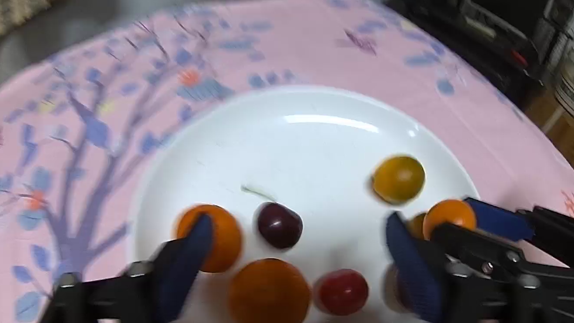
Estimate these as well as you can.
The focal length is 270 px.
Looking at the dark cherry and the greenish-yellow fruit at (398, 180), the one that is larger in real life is the greenish-yellow fruit.
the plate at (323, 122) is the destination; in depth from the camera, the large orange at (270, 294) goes farther
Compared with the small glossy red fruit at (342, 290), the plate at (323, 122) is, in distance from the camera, farther.
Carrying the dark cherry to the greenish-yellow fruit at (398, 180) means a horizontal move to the right in the frame.
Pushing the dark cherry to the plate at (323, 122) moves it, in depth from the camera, farther
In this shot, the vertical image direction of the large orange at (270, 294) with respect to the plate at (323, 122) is down.
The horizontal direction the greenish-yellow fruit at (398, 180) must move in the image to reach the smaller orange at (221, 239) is left.
